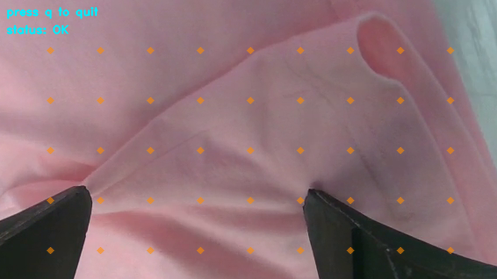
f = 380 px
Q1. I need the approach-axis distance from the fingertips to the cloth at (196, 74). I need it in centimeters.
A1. 3.3 cm.

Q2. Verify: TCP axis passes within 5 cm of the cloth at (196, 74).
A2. Yes.

